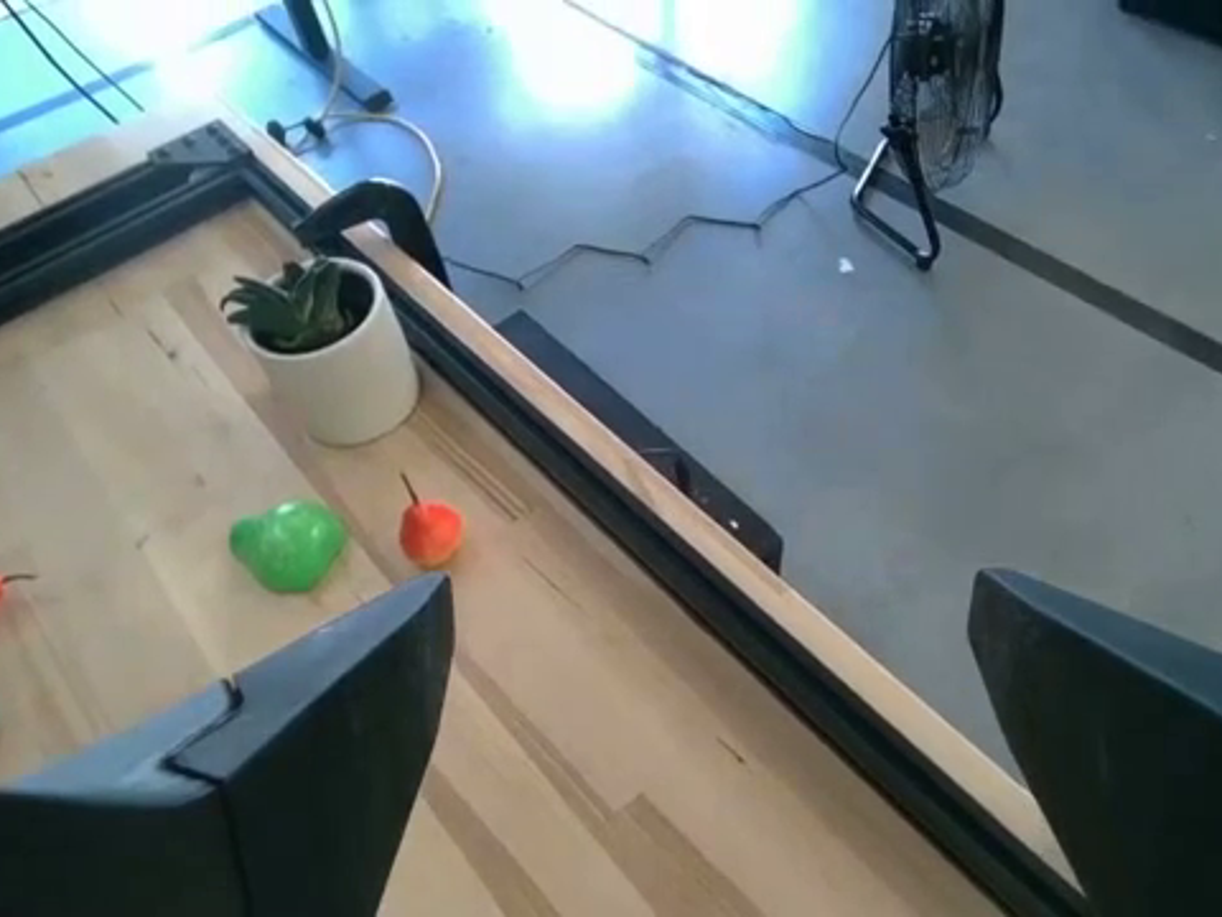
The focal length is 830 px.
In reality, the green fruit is 46 millimetres wide.
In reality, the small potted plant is 72 millimetres wide.
